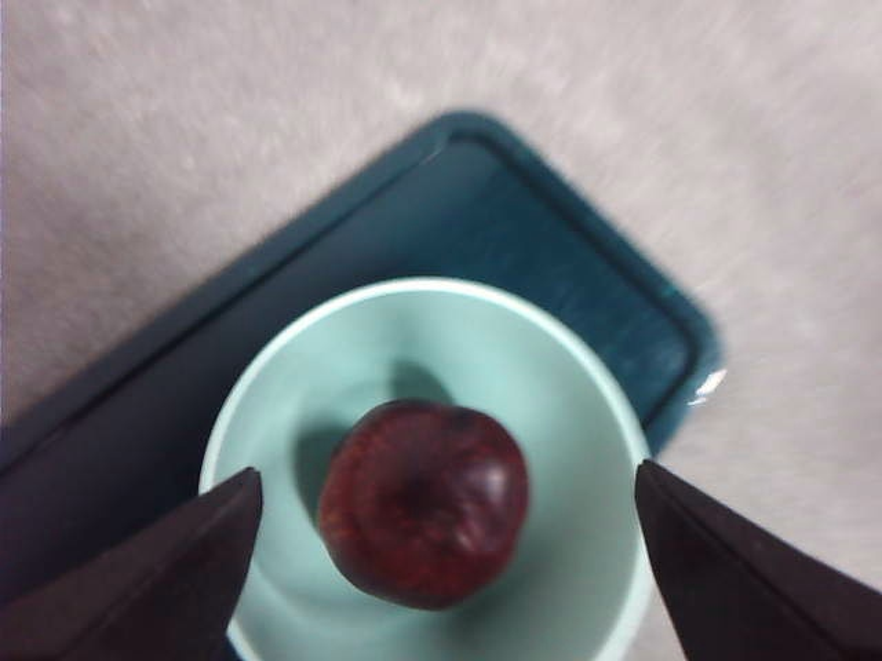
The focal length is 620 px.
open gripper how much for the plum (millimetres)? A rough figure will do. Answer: 62 mm
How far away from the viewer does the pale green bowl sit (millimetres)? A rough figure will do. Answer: 208 mm
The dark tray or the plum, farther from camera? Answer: The dark tray
